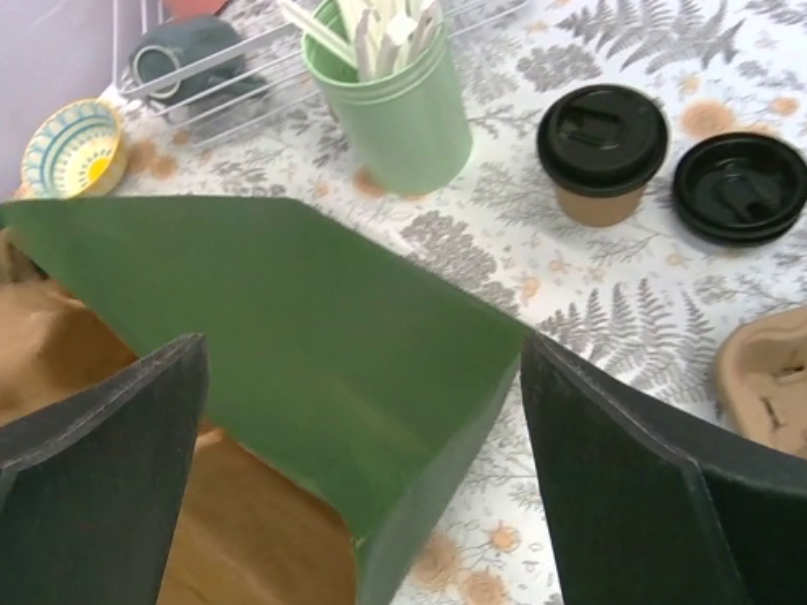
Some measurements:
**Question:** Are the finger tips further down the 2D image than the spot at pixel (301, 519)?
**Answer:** No.

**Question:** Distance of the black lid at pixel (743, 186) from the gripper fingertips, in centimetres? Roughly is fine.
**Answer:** Estimated at 44 cm.

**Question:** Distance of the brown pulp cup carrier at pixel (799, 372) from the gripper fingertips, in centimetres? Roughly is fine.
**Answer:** Estimated at 40 cm.

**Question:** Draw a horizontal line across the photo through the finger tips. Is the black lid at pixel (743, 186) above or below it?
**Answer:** In the photo, the black lid at pixel (743, 186) is above the finger tips.

